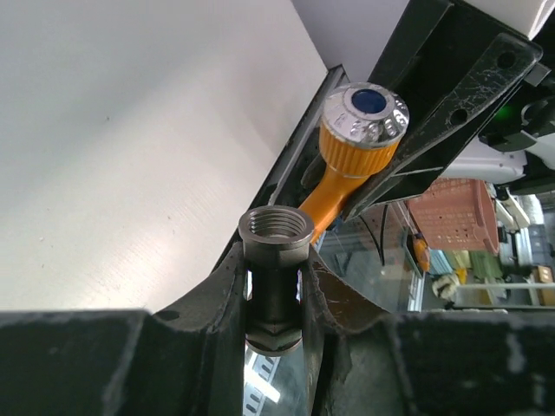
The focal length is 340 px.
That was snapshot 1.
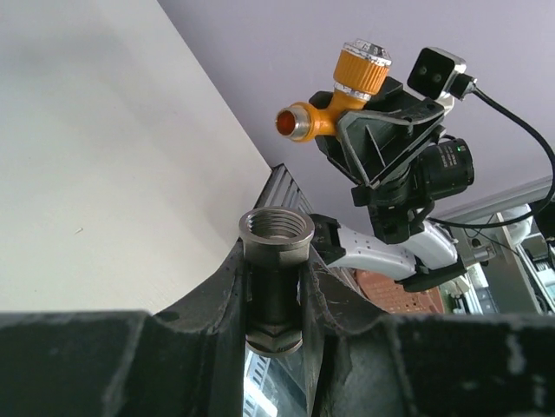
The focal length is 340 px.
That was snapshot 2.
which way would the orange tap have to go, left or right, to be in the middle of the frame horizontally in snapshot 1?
Left.
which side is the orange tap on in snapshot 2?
Right.
